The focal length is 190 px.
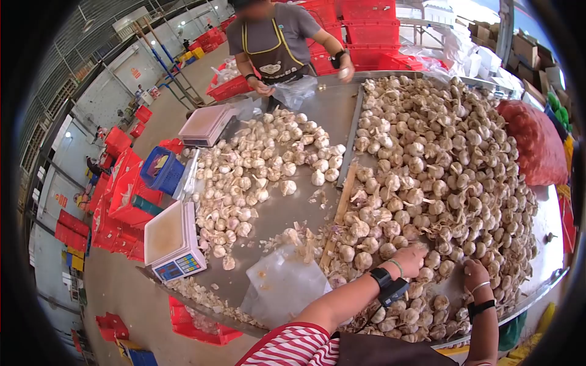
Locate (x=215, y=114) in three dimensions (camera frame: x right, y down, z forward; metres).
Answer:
(-0.496, -0.414, 0.963)

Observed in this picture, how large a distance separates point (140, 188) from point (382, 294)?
5.374 feet

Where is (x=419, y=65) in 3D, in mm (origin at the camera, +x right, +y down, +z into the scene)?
(1056, -1057, 1148)

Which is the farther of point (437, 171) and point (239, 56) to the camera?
point (239, 56)

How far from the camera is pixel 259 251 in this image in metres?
0.616

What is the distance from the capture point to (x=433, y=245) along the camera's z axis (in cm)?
45.1

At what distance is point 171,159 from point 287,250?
749 mm

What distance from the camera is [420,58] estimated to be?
145.3 cm

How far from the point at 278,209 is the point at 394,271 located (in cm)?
45.9

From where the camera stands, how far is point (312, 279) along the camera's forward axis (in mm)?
491

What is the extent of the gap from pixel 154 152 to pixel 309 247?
3.544 ft

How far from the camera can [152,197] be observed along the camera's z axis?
1162mm

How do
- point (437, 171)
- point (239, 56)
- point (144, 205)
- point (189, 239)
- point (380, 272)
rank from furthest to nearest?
point (239, 56) → point (144, 205) → point (189, 239) → point (437, 171) → point (380, 272)

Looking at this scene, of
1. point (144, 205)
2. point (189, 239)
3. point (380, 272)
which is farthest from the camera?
point (144, 205)

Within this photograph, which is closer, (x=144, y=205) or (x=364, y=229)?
(x=364, y=229)

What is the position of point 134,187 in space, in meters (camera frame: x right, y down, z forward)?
(-1.269, 0.020, 1.016)

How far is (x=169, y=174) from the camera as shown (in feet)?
2.646

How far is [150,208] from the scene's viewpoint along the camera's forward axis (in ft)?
2.467

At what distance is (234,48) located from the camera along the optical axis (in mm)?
713

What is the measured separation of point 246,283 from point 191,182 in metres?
0.552

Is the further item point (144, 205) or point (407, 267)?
point (144, 205)

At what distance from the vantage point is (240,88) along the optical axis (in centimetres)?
127.0

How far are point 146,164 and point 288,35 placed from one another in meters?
1.095
